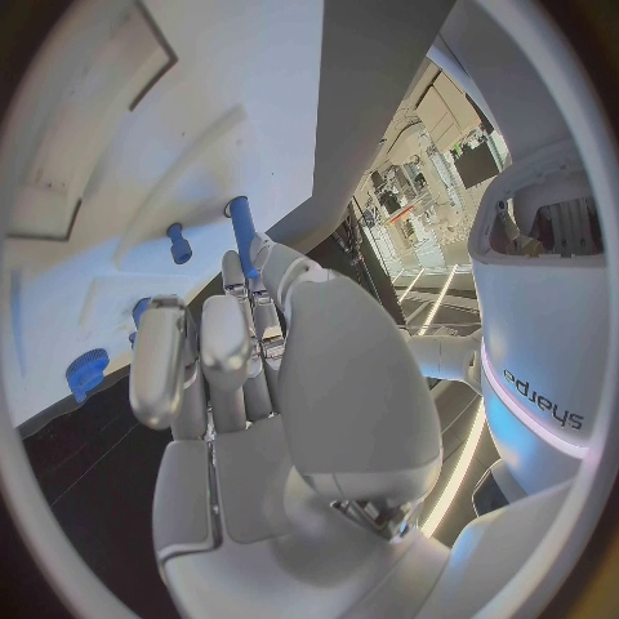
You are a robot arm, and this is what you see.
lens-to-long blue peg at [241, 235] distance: 11.8 cm
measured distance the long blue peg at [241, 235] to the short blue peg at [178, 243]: 4.5 cm
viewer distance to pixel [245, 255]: 12.3 cm
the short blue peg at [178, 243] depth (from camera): 9.1 cm
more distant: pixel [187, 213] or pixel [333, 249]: Pixel [333, 249]
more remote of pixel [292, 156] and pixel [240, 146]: Pixel [292, 156]
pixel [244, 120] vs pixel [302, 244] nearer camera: Pixel [244, 120]
